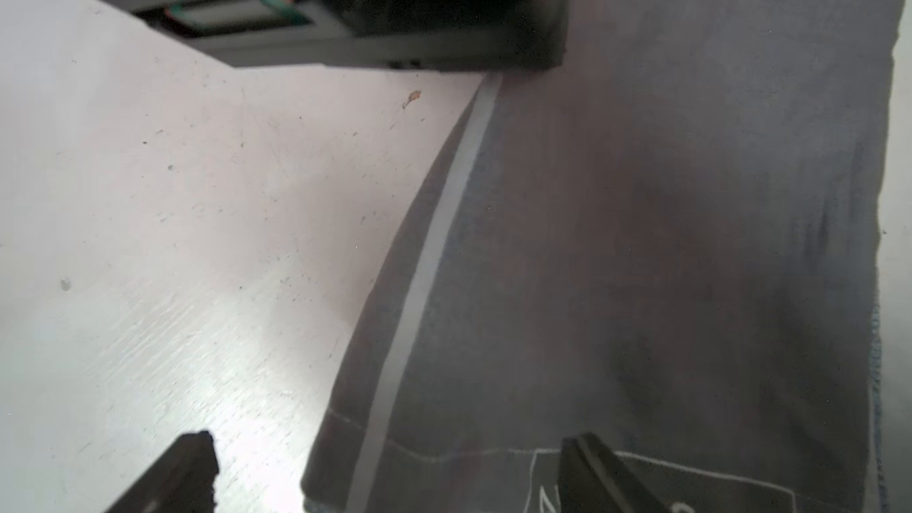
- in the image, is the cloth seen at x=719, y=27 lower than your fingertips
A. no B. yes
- A.
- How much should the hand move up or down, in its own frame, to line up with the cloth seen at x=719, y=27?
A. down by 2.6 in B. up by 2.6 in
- B.
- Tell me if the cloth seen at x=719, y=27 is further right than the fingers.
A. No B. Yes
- B.
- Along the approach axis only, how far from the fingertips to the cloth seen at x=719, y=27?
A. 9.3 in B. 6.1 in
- B.
